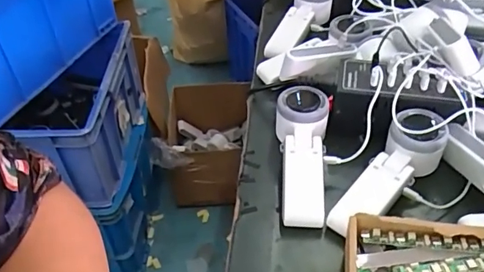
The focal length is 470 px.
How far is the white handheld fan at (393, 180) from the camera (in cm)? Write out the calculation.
Opposite edges: (431, 111), (344, 237)
Real size: about 15.8 cm
Size in the image = sqrt((431 - 344)^2 + (237 - 111)^2) = 153 px
Distance = focal length * real size / size in the image = 470 * 15.8 / 153 = 48.5 cm
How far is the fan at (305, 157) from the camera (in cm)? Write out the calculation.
Opposite edges: (304, 85), (297, 227)
Real size: about 15.4 cm
Size in the image = sqrt((304 - 297)^2 + (227 - 85)^2) = 142 px
Distance = focal length * real size / size in the image = 470 * 15.4 / 142 = 51.0 cm
